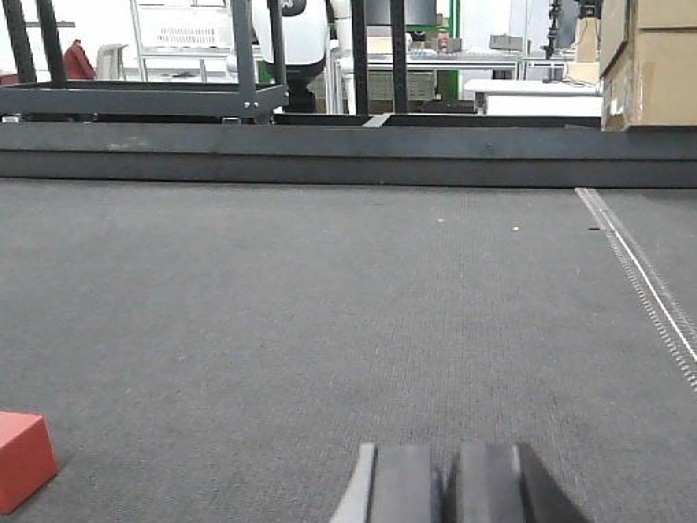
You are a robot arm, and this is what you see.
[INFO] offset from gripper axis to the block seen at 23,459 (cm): left: 19.6, then down: 11.6
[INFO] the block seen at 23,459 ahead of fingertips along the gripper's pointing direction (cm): 17.8
